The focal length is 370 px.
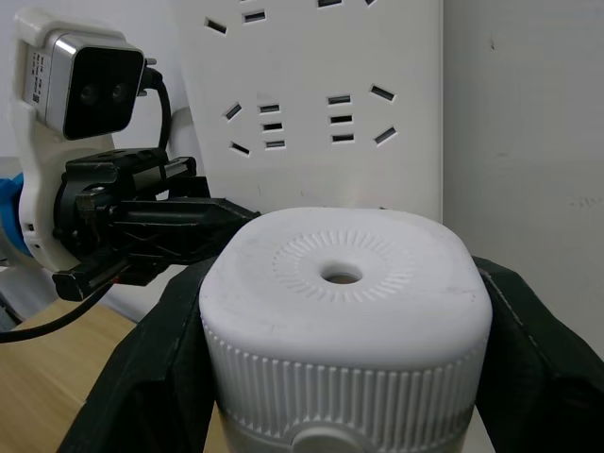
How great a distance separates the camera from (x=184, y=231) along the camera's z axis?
134 millimetres

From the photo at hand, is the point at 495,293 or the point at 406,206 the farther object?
the point at 406,206

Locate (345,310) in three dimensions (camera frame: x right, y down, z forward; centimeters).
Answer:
(0.8, 1.4, 6.4)

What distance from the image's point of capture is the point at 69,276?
0.439 feet

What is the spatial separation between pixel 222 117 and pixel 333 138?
0.039 m

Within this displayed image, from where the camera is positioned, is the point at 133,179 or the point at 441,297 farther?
the point at 133,179

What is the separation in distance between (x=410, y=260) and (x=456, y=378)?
0.082 feet

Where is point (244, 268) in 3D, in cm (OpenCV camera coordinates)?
(-1.1, 0.8, 7.6)

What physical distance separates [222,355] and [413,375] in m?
0.032

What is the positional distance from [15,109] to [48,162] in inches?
0.91

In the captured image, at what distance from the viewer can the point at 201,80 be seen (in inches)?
4.70

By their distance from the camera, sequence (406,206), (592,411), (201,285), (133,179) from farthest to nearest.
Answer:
1. (133,179)
2. (406,206)
3. (201,285)
4. (592,411)

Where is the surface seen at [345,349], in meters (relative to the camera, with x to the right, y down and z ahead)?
(0.007, 0.019, 0.058)

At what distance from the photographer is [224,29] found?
0.110 meters

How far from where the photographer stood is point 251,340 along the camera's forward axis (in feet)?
0.199

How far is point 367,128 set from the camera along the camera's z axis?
10.9 centimetres

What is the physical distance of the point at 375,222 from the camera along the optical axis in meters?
0.093

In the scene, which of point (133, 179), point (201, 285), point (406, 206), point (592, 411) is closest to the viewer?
point (592, 411)

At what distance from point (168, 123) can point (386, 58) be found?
0.185 meters

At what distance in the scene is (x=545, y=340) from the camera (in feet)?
0.201

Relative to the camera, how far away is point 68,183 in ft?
0.514

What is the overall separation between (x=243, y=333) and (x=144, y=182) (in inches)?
4.96

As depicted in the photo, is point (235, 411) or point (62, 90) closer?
point (235, 411)
